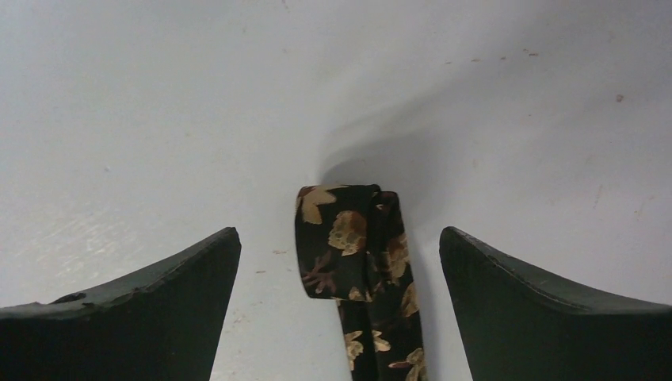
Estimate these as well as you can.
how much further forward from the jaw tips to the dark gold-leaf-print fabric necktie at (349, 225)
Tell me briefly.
Something like 1.0 centimetres.
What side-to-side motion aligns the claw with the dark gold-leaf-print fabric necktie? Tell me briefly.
Something like 0.6 centimetres right.
